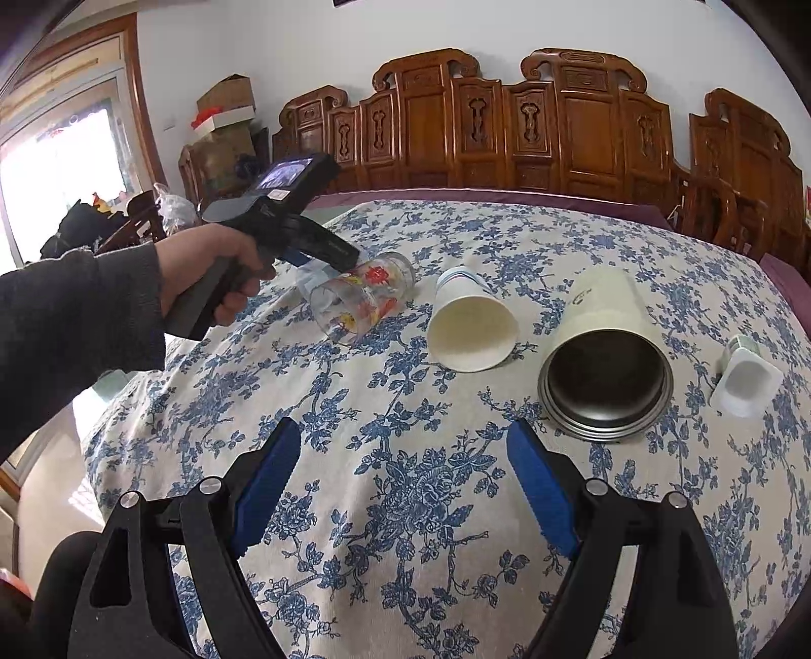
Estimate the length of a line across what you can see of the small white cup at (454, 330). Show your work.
Real size: about 6.6 cm
Edge pixels: (430, 352), (495, 297)
Size in the image = sqrt((495 - 430)^2 + (352 - 297)^2) = 85 px
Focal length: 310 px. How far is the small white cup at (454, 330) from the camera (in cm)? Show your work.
Depth = focal length * real size / size in the image = 310 * 6.6 / 85 = 24.1 cm
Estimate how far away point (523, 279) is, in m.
0.352
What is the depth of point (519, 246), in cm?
41.9
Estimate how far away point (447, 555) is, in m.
0.147
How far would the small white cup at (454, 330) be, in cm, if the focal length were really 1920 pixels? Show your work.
Depth = focal length * real size / size in the image = 1920 * 6.6 / 85 = 149.1 cm
